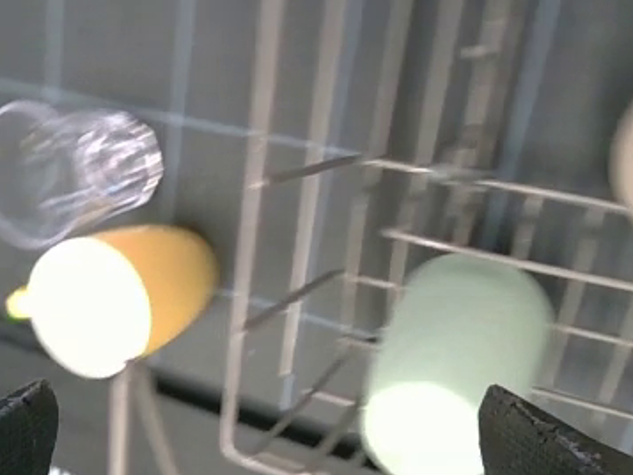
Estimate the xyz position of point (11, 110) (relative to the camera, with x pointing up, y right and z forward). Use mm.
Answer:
(93, -225, 509)

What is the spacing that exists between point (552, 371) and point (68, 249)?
0.938 feet

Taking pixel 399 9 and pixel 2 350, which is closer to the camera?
pixel 399 9

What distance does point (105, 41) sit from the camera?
0.47 meters

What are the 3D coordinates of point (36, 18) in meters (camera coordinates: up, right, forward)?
(0.152, -0.196, 0.489)

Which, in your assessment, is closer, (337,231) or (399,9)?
(399,9)

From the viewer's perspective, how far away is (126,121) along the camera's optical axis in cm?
47.3

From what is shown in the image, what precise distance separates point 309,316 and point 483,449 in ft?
1.02

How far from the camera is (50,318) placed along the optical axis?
0.40 meters

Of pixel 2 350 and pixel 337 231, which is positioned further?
pixel 2 350

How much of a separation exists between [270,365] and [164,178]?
0.15 meters

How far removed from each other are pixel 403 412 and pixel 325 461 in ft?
0.70

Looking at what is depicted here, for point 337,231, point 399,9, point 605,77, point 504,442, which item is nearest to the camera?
point 504,442

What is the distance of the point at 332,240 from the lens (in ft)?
1.44

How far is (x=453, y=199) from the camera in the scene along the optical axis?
16.00 inches

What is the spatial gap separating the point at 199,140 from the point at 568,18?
0.746 feet

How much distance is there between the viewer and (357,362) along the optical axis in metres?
0.45

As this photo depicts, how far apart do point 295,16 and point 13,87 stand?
227 millimetres

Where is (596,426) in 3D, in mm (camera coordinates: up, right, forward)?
(-109, 161, 397)

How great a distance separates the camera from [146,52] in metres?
0.46

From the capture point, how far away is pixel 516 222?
0.40 m

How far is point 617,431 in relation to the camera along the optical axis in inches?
15.50

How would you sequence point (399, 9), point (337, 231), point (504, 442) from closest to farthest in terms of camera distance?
point (504, 442)
point (399, 9)
point (337, 231)
